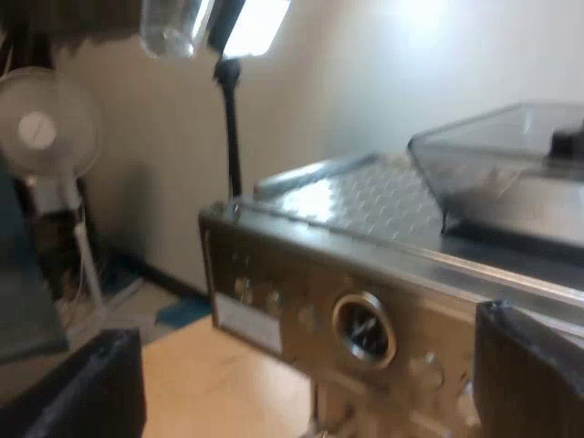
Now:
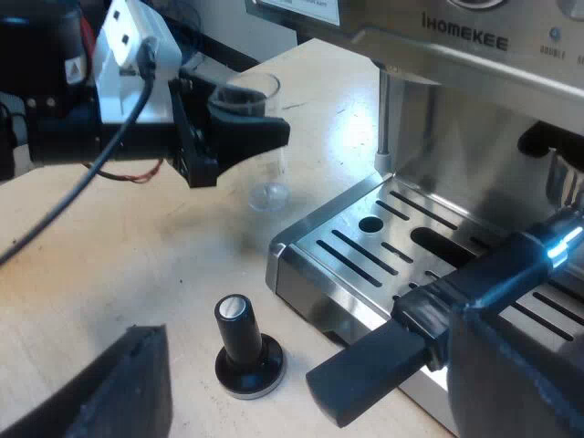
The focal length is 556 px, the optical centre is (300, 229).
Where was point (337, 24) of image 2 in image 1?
[279, 352]
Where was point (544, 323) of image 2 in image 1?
out of view
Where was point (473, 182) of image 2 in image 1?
out of view
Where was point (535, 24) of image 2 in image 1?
[403, 382]
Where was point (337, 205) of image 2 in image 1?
out of view
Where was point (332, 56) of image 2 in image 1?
hidden
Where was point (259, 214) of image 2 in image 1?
out of view
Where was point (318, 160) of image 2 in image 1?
[259, 414]
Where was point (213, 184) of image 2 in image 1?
out of view
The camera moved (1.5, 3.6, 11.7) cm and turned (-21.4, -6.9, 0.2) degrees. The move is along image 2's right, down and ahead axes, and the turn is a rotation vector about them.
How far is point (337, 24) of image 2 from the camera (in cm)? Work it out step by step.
In image 1: (279, 352)
Lens distortion: small
Without the rotation = (279, 352) rotated by (21.4, 6.9, -0.2) degrees = (347, 141)
Shift in y = 141 − 24 = 117 px
Pixels from centre = 141 − 229 = -88 px
Depth = (focal length × move down − pixels from centre × move ahead) / shift = (556 × 3.6 − (-88) × 11.7) / 117 = (2001.6 − (-1029.6)) / 117 = 3031.2 / 117 = 25.9 cm
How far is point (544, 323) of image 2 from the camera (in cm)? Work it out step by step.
In image 1: out of view, so can't triangulate
Depth ≈ 34.6 cm
